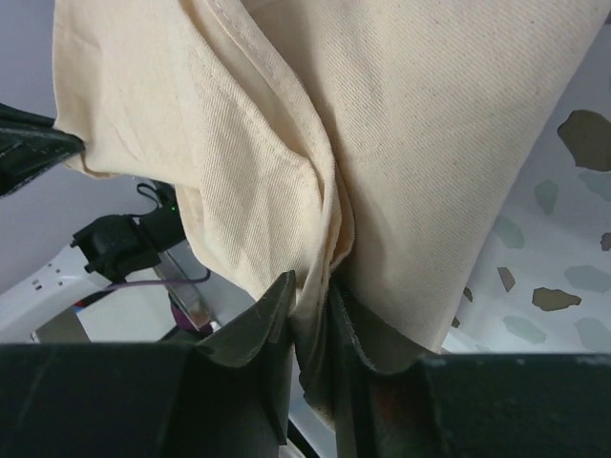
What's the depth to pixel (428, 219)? 0.113 m.
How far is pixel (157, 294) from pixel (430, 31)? 2.751 m.
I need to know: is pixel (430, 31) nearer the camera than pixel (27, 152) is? Yep.
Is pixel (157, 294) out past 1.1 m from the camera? Yep.
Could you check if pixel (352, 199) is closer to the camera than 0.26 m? Yep.
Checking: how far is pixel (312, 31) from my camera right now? 0.120 m.
